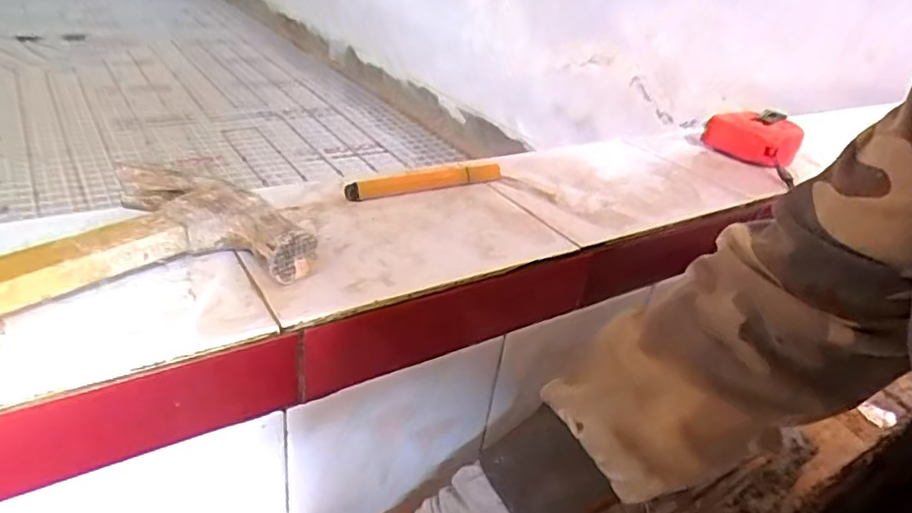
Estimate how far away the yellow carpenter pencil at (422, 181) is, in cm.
44.1
